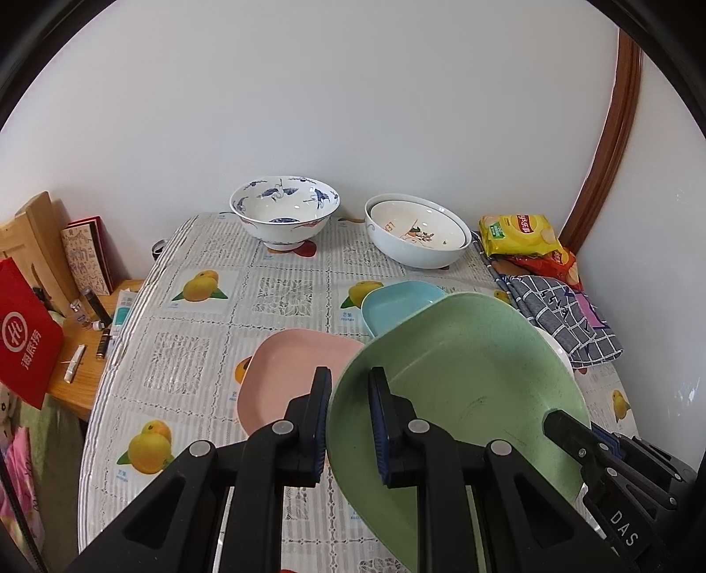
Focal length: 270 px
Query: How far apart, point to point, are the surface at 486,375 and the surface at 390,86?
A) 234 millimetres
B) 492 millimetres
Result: B)
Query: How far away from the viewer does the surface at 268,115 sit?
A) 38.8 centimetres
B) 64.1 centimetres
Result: A)
